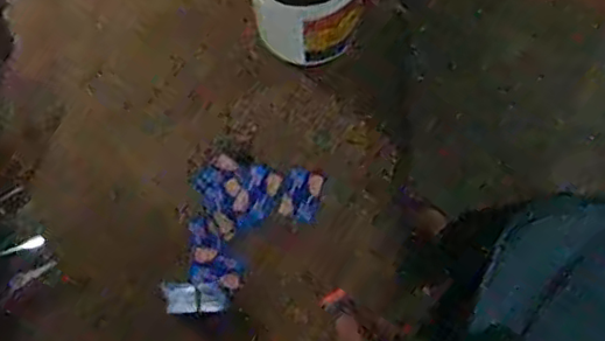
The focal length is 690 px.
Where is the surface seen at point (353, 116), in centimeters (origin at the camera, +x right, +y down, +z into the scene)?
(5.0, -5.3, 67.8)

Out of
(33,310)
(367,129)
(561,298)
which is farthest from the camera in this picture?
(367,129)

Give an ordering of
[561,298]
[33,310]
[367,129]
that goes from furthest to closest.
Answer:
1. [367,129]
2. [33,310]
3. [561,298]

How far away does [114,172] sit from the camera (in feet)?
2.264

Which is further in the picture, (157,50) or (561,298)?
(157,50)

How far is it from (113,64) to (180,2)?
9.6cm

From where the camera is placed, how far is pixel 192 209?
2.205 ft

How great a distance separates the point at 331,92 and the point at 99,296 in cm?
29.3

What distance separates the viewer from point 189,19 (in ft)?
2.396

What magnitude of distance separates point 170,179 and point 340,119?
0.182 meters

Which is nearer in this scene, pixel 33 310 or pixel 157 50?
pixel 33 310

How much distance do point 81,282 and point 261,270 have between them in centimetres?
16.9

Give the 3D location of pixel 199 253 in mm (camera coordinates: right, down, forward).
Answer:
(-99, 81, 661)

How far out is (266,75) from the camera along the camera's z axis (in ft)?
2.298

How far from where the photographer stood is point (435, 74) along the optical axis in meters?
0.637

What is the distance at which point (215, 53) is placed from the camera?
728 millimetres

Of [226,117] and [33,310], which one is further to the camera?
[226,117]

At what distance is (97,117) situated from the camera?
702mm

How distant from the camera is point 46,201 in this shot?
0.662 m

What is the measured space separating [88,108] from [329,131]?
0.811 ft

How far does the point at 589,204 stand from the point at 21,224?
0.504 m

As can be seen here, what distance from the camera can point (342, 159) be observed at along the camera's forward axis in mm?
683

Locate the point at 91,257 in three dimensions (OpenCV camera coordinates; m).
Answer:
(-0.201, 0.083, 0.650)
